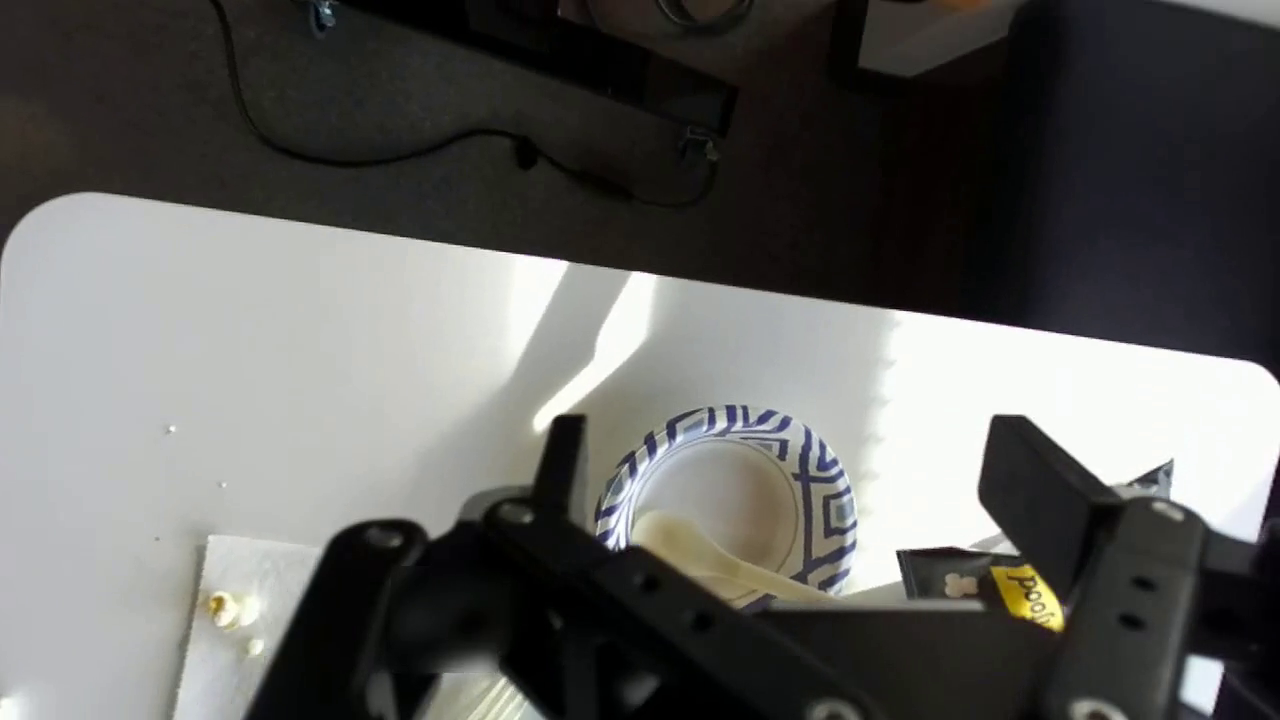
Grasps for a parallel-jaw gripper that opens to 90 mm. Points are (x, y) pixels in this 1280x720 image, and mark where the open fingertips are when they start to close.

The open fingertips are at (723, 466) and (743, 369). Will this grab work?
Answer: Yes

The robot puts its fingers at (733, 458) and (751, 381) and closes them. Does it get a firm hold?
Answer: Yes

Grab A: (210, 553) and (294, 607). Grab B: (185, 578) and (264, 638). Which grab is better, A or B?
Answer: B

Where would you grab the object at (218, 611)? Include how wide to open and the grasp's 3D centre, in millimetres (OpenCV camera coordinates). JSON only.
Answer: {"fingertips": [[202, 626], [257, 584]], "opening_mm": 35, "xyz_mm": [-219, 128, 388]}

